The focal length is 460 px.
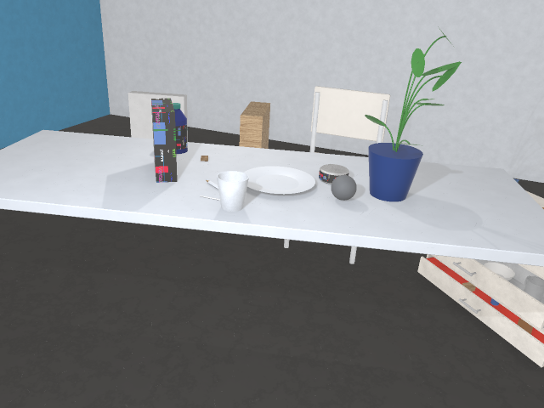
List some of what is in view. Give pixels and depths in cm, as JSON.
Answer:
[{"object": "ball", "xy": [343, 187], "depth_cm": 119.7}, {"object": "box", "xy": [164, 139], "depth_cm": 123.4}, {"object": "cup", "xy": [232, 189], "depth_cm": 110.3}]

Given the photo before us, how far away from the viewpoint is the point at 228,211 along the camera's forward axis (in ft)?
3.730

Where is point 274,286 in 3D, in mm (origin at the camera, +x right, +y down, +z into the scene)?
(10, 407, 2312)

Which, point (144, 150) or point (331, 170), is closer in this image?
point (331, 170)

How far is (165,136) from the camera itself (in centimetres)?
123.1

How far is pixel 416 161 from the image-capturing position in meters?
1.197

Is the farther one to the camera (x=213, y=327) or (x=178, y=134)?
(x=213, y=327)

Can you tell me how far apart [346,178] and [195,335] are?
1095 mm

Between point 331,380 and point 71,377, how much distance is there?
0.966 meters

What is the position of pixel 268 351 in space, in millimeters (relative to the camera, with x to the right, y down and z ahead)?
(-16, 599, 1888)

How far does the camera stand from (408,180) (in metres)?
1.220

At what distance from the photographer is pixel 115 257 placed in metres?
2.461

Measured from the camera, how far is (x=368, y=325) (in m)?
2.075

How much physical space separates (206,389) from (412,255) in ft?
4.850

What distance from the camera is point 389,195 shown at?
1.236 meters

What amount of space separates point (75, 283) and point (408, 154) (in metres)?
1.735

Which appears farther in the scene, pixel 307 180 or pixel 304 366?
pixel 304 366

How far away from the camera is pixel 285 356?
6.129 feet
